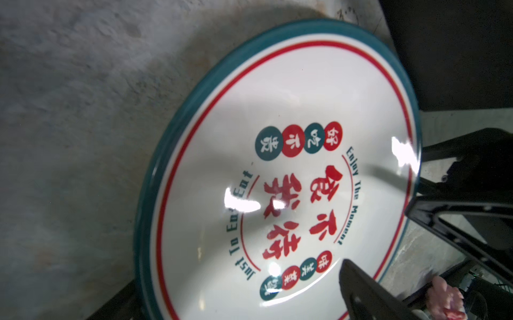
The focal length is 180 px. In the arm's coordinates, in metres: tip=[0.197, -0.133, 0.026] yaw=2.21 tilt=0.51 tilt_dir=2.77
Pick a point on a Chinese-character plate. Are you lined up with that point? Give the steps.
Chinese-character plate: pixel (278, 188)
Going straight down, the gripper lands at: (242, 252)
Error right in the picture ≈ 0.026 m
Error up in the picture ≈ 0.032 m
Picture right, in the arm's axes = (cos(yaw), sin(yaw)) = (cos(2.21), sin(2.21)) = (-0.597, 0.803)
Picture up, in the arm's axes = (-sin(yaw), cos(yaw)) = (-0.803, -0.597)
Move = error right × picture right + error up × picture up = 0.026 × (-0.597, 0.803) + 0.032 × (-0.803, -0.597) = (-0.041, 0.002) m
Target = tip + move = (0.197, -0.133) + (-0.041, 0.002) = (0.156, -0.131) m
Length of the move = √((-0.041)² + 0.002²) = 0.041 m
Lined up (within 0.02 m)? 0.041 ≥ 0.02, so no
